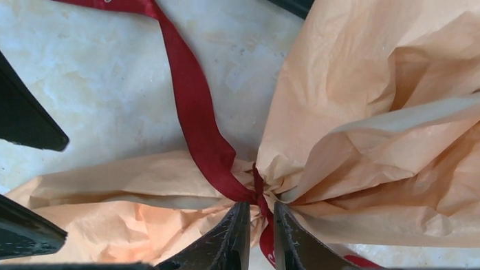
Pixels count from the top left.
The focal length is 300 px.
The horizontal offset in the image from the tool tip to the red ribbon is 3.0 centimetres to the left.
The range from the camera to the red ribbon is 18.1 centimetres.
